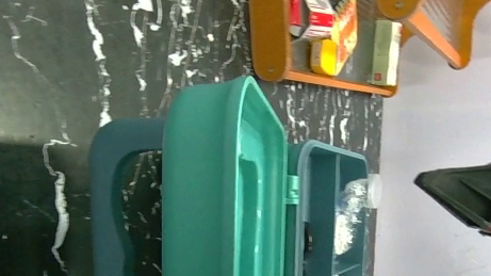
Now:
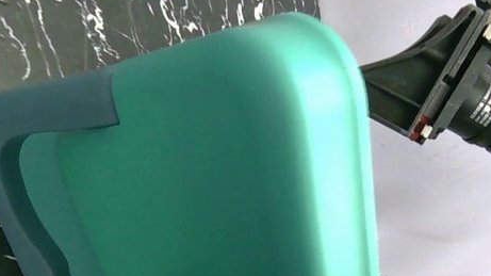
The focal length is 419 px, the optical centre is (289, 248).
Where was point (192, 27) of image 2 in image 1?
[302, 124]
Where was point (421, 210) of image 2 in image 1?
out of view
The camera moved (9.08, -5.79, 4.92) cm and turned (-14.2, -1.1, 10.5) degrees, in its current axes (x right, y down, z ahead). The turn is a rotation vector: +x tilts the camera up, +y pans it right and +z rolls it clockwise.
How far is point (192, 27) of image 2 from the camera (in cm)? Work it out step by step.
Match in image 1: (302, 124)
Lens distortion: small
With the camera's turn undone = (302, 124) rotated by (14.2, 1.1, -10.5) degrees = (276, -1)
Disparity in x = 276 - 192 = 84 px
Pixels from centre = 276 - 289 = -13 px
Depth = (focal length * move right - pixels from centre * move ahead) / disparity = (419 * 9.08 - (-13) * 4.92) / 84 = (3804.52 - (-63.96)) / 84 = 3868.48 / 84 = 46.1 cm
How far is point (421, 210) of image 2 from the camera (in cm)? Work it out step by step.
Match in image 1: out of view, so can't triangulate
Estimated depth ≈ 89.3 cm
